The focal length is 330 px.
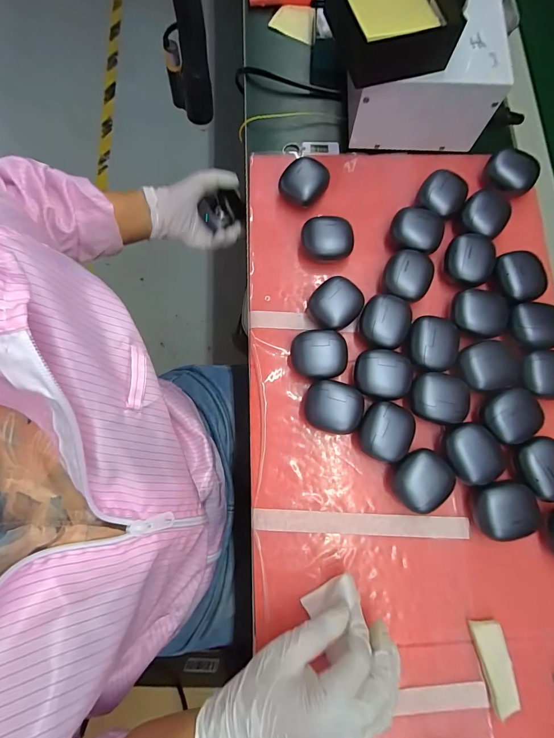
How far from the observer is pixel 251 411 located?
35.2cm

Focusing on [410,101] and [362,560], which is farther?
[410,101]

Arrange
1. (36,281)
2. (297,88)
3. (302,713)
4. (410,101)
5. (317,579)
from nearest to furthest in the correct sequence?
(36,281)
(302,713)
(317,579)
(410,101)
(297,88)

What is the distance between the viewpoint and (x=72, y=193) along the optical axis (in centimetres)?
37.3

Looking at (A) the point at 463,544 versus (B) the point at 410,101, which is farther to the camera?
(B) the point at 410,101

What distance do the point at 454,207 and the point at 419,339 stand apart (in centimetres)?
17.0

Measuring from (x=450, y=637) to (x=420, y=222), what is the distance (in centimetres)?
41.1

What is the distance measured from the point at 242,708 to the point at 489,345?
14.72 inches

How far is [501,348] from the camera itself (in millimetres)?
341

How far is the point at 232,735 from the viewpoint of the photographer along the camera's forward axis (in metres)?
0.239

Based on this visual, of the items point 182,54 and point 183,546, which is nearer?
point 183,546

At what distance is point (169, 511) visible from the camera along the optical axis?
0.247 m

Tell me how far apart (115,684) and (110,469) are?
26.4cm

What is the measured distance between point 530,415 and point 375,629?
9.57 inches

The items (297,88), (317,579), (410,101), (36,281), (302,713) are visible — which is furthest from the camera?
(297,88)

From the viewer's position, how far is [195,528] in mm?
276

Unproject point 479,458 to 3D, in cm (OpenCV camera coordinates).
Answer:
(19.0, 8.4, 31.4)

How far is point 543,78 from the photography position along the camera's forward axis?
3.711 feet

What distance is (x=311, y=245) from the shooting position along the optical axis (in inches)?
14.41

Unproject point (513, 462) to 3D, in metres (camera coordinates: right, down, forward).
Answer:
(0.230, 0.091, 0.323)

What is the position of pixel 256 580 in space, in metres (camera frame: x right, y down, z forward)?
(-0.019, 0.200, 0.317)

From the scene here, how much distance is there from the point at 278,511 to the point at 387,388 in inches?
6.38

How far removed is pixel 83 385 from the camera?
0.208m
